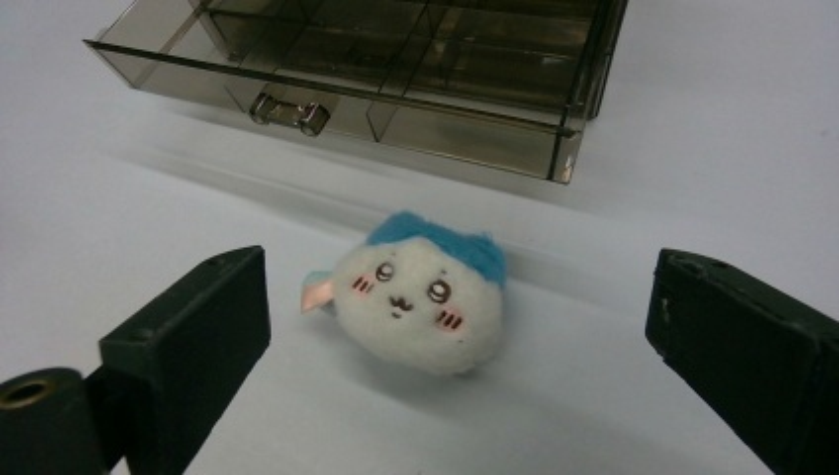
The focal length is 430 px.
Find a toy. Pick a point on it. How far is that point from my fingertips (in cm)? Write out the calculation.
Where the fingertips would meet: pixel (452, 270), depth ≈ 11.2 cm
Toy: pixel (420, 297), depth ≈ 14.2 cm
Ahead = object depth − fingertip depth = 14.2 − 11.2 = 3.0 cm
Right of the fingertips ≈ -0.8 cm
Down from the fingertips ≈ 1.1 cm
Distance = √(ahead² + right² + down²) = √(3.0² + (-0.8)² + 1.1²) = 3.3 cm
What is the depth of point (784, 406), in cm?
6.4
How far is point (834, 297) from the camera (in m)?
0.157
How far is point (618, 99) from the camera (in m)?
0.219
